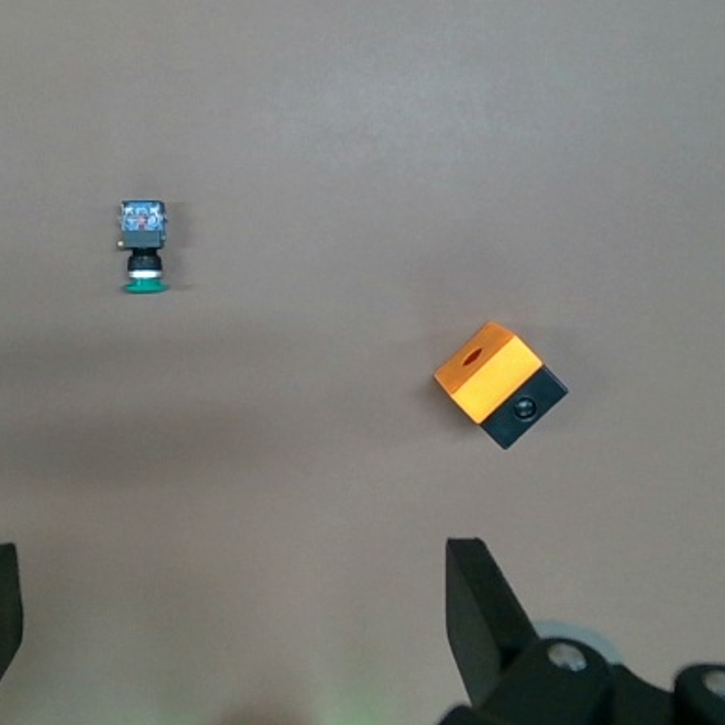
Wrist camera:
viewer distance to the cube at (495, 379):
575 millimetres
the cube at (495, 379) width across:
85 millimetres
